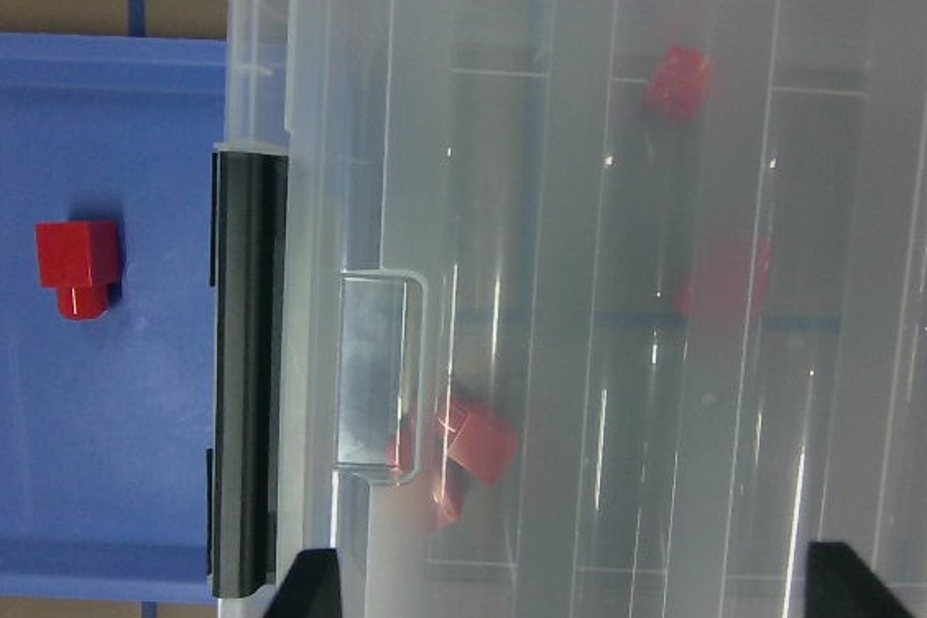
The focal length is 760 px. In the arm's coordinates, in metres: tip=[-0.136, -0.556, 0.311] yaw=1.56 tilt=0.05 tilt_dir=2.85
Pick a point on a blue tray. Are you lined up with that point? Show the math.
Blue tray: pixel (78, 447)
Where the gripper would land: (526, 349)
Error right in the picture ≈ -0.282 m
Error up in the picture ≈ -0.055 m
Picture right, in the arm's axes = (cos(yaw), sin(yaw)) = (cos(1.56), sin(1.56)) = (0.011, 1.000)
Picture up, in the arm's axes = (-sin(yaw), cos(yaw)) = (-1.000, 0.011)
Move = error right × picture right + error up × picture up = -0.282 × (0.011, 1.000) + (-0.055) × (-1.000, 0.011) = (0.052, -0.283) m
Goal = tip + move = (-0.136, -0.556) + (0.052, -0.283) = (-0.084, -0.839) m
Length of the move = √(0.052² + (-0.283)²) = 0.288 m
Lined up (within 0.02 m)? 0.288 ≥ 0.02, so no
